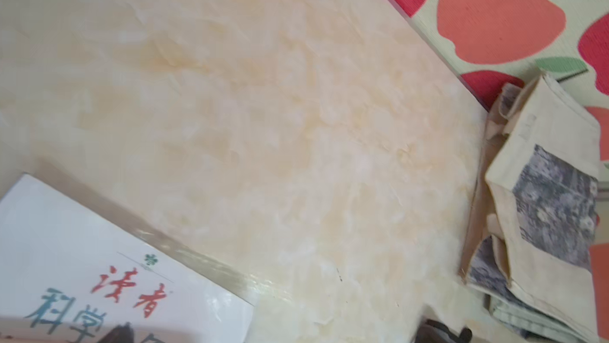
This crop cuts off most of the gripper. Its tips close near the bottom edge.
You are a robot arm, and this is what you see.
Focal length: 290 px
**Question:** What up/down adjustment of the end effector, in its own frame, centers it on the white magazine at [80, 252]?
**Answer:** Down by 4.0 cm.

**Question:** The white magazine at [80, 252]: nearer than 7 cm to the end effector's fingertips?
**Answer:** No.

